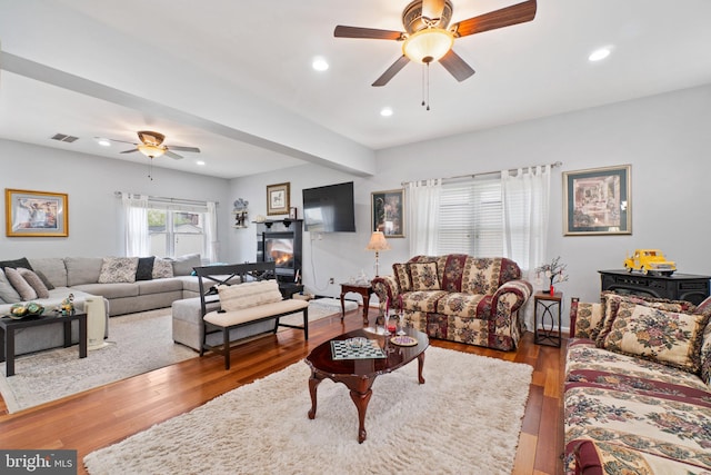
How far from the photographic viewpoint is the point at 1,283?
11.9 ft

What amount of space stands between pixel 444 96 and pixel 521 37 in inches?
40.8

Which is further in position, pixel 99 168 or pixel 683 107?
pixel 99 168

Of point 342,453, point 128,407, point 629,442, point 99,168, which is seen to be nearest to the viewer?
point 629,442

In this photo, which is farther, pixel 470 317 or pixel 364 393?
pixel 470 317

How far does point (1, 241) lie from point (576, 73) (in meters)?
8.05

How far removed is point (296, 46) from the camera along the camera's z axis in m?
2.46

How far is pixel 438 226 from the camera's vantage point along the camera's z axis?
474 cm

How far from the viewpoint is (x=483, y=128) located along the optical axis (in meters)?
4.34

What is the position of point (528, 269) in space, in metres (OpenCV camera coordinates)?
(2.32, 0.43, 4.01)

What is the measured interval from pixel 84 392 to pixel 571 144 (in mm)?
5638

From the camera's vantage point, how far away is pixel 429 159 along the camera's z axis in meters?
4.87

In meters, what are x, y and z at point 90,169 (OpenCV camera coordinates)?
(-4.90, -1.25, 5.52)

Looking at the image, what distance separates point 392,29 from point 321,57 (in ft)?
2.16

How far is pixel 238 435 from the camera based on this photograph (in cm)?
184

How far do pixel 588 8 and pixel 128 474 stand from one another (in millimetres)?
3966

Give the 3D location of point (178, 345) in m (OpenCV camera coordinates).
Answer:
(-2.03, 1.24, 3.43)

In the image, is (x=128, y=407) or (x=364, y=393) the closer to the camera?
(x=364, y=393)

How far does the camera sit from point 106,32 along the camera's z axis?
224 cm

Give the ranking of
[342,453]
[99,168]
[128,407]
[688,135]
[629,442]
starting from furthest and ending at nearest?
[99,168] > [688,135] > [128,407] > [342,453] > [629,442]

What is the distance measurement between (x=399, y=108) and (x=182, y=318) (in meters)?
3.53

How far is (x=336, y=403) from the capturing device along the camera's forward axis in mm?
2191

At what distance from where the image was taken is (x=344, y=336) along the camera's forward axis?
249cm
